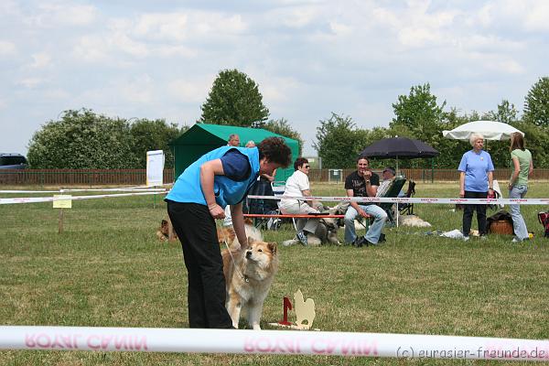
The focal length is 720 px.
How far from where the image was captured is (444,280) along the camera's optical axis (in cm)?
773

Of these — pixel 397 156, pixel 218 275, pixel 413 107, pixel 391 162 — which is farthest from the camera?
pixel 413 107

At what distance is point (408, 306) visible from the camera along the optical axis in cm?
628

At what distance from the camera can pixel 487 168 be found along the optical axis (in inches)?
439

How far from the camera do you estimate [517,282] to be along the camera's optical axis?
7.55 m

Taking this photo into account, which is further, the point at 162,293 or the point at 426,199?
the point at 426,199

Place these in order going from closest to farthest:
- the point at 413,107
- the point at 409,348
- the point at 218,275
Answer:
the point at 409,348 < the point at 218,275 < the point at 413,107

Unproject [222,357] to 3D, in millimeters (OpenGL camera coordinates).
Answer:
(-327, -1102, -4551)

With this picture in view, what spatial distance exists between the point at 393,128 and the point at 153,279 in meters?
46.2

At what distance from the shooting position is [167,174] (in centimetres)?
4156

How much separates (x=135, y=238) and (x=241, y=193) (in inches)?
296

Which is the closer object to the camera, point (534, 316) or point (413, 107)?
point (534, 316)

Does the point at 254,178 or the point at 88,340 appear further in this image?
the point at 254,178

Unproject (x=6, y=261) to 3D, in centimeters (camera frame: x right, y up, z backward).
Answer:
(-354, -103, -952)

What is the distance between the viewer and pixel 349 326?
552 centimetres

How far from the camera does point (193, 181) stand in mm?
4840

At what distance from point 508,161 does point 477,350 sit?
45.4 meters

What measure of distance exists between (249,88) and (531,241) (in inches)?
2150

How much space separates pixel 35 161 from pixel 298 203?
119 ft

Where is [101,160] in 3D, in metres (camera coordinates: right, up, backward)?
(-10.83, 1.40, -44.94)

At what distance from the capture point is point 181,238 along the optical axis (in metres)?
4.95

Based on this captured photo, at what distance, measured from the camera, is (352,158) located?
163 feet

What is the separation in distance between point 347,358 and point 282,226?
9414 mm
